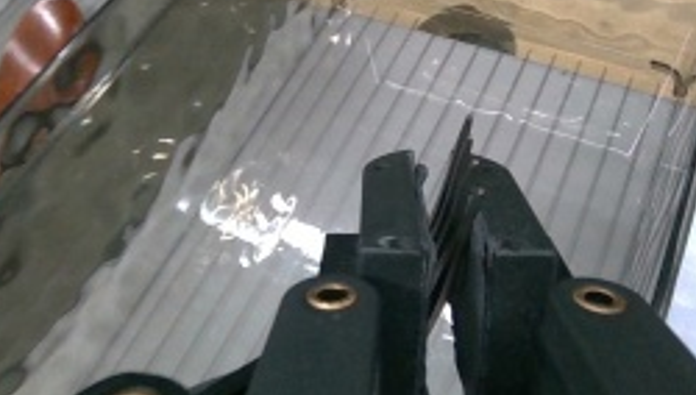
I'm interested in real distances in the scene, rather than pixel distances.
distance from the point at <118, 76> to the point at <377, 82> is roughly 10.4 centimetres
Comparing the point at <187, 232> and the point at <15, 54>, the smaller distance from the camera belongs to the point at <187, 232>.
From where the picture was taken, the point at <377, 82> is about 24.8 centimetres away.
The point at <12, 207> appears at a camera distance of 17.7 centimetres.
Depth comparison of the point at <279, 279> and the point at <118, 76>: the farther is the point at <279, 279>.
Straight-line distance, the point at <15, 54> to the point at <555, 235>: 23.8 centimetres.
